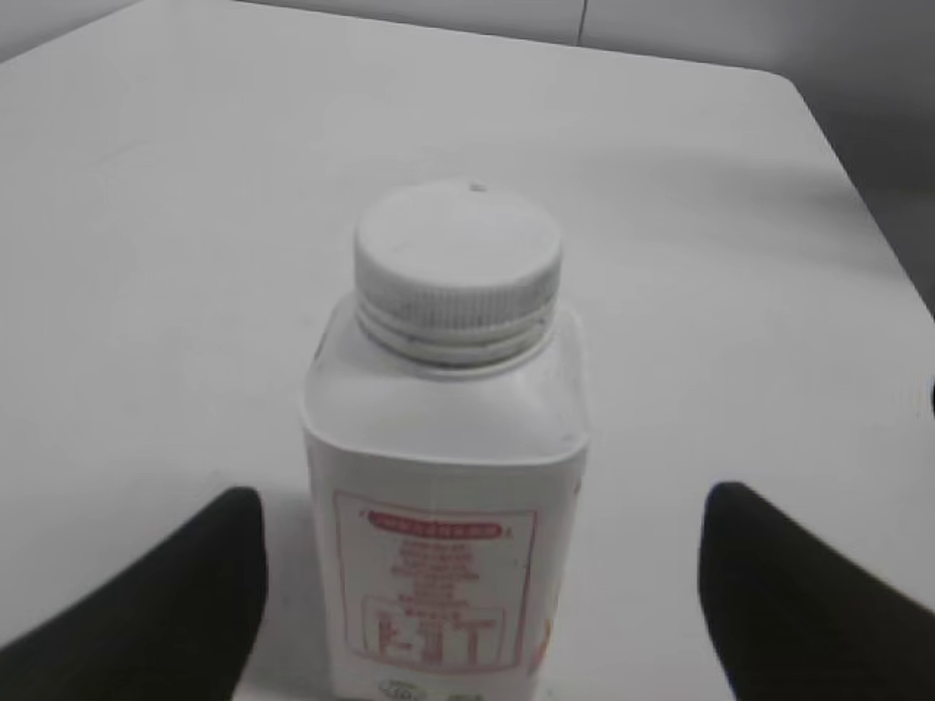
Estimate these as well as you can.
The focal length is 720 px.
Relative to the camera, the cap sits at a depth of 118 mm.
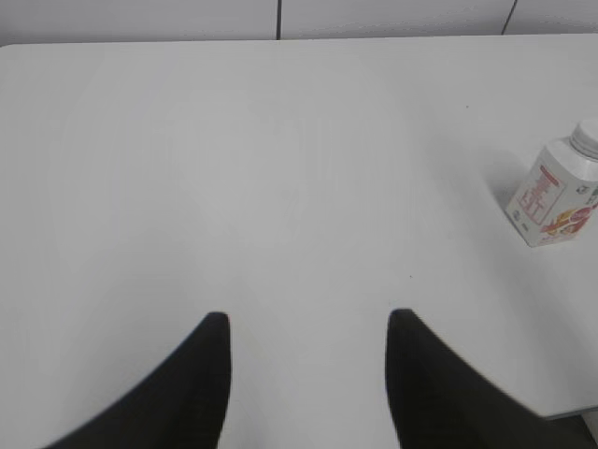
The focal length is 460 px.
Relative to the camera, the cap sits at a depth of 391 mm.
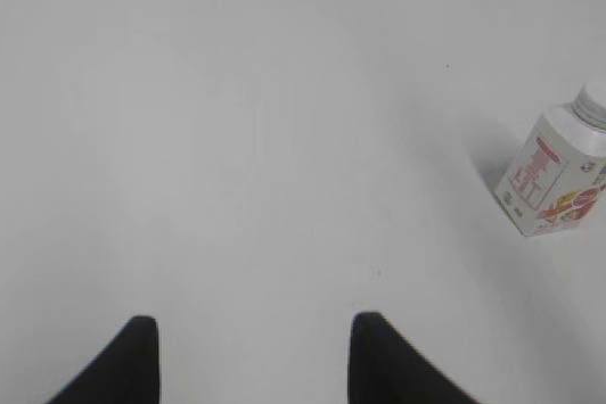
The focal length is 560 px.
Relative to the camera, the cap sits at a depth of 391 mm.
